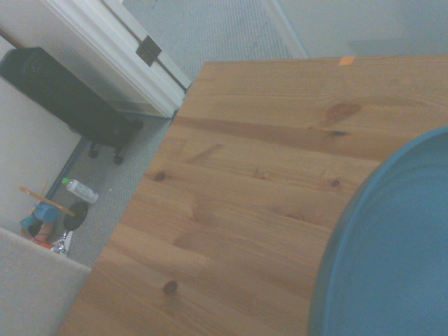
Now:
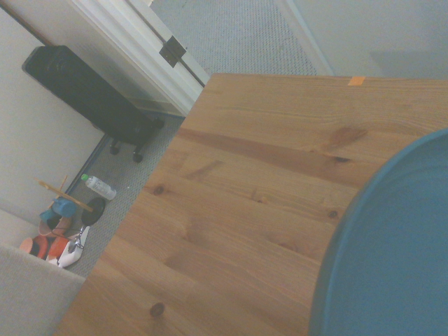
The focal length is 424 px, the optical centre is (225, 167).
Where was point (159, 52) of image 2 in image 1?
[136, 52]
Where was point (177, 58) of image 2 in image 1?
[153, 57]
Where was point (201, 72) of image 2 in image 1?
[178, 71]
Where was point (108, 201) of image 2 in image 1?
[90, 205]
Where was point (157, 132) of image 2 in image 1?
[136, 133]
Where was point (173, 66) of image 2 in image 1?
[150, 65]
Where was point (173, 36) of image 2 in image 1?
[148, 36]
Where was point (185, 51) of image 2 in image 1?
[160, 50]
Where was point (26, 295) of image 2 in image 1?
[35, 286]
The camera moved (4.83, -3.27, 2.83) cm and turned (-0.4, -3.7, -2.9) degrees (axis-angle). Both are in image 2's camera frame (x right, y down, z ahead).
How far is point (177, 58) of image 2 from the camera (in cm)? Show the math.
Match in image 1: (153, 57)
Lens distortion: small
Without the rotation = (153, 57) rotated by (0.4, 3.7, 2.9) degrees = (186, 52)
Parallax in x = 186 - 177 = 9 px, too small to triangulate
Estimated depth: about 204.4 cm
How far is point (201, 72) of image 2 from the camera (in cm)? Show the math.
Match in image 1: (178, 71)
Lens distortion: small
Without the rotation = (178, 71) rotated by (0.4, 3.7, 2.9) degrees = (210, 67)
Parallax in x = 210 - 201 = 9 px, too small to triangulate
Estimated depth: about 217.7 cm
